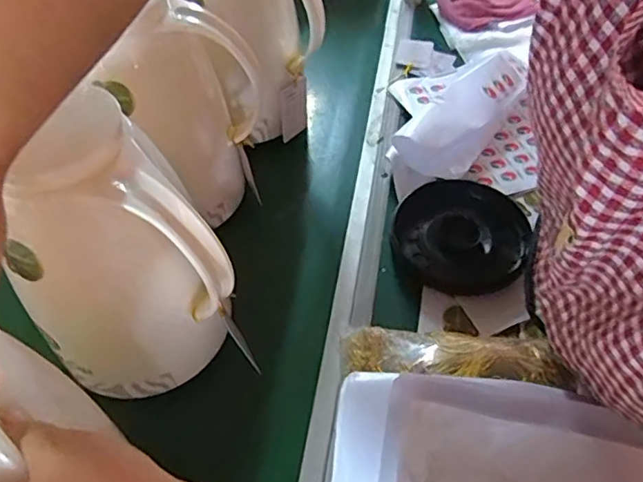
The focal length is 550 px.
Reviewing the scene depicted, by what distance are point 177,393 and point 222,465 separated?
74 millimetres

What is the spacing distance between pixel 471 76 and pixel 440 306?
1.072 ft

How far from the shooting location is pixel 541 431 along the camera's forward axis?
1.102 ft

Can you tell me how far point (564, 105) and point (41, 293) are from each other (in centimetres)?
34.9

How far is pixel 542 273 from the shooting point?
47.1 cm

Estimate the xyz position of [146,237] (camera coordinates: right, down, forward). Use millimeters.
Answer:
(-122, -3, 385)

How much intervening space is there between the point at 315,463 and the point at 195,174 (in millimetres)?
293

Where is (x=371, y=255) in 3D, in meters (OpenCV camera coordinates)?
(0.053, 0.015, 0.584)

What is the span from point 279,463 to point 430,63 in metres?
0.586

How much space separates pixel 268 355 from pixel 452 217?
249 mm

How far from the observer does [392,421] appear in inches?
13.94

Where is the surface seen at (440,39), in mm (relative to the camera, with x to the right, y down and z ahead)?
(179, -304, 833)

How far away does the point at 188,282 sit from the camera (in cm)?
42.0

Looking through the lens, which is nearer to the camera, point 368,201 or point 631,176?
point 631,176

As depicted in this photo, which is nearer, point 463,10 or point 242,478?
point 242,478

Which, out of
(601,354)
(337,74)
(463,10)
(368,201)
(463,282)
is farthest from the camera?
(337,74)

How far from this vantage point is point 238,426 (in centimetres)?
48.4

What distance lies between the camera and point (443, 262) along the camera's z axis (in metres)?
0.575

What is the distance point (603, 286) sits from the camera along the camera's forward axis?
316mm

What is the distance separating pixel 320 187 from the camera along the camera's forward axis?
676 millimetres

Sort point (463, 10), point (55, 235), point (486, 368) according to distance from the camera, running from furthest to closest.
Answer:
1. point (463, 10)
2. point (486, 368)
3. point (55, 235)

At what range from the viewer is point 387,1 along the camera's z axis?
36.69 inches

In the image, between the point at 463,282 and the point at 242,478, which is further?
the point at 463,282
